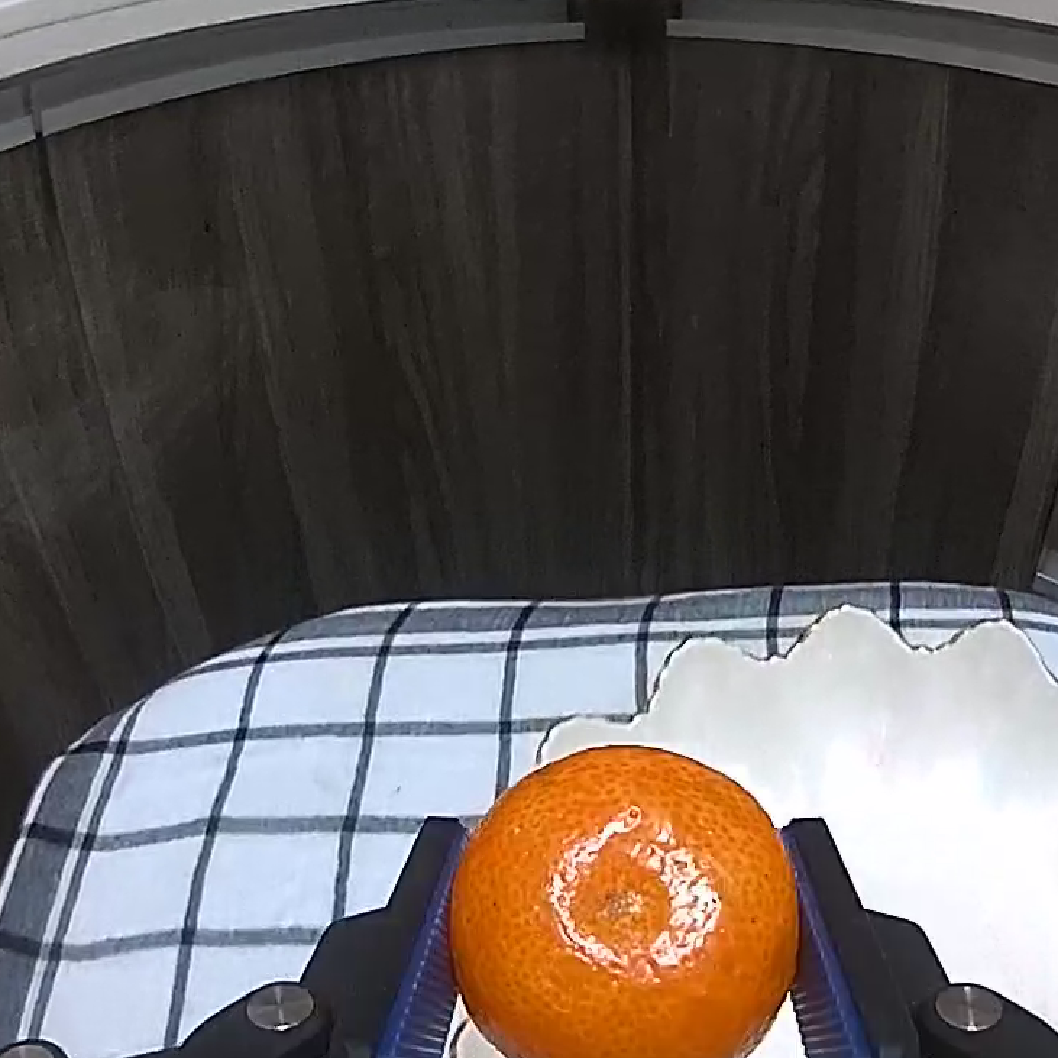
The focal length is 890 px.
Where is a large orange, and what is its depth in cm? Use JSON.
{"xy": [620, 919], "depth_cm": 9.2}
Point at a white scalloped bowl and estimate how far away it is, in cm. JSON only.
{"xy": [1038, 821], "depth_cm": 31.6}
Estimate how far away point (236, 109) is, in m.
0.409
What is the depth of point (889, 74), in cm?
47.8
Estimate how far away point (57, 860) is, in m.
0.314
